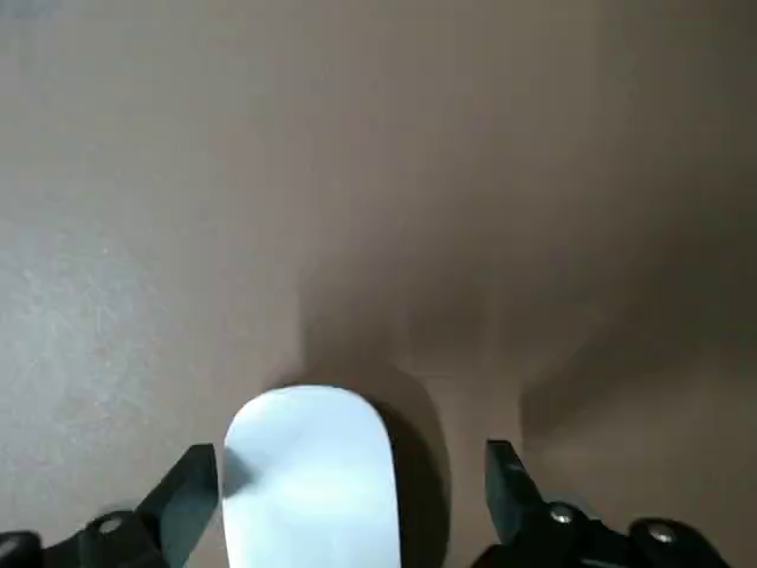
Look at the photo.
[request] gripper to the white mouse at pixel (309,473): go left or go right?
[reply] left
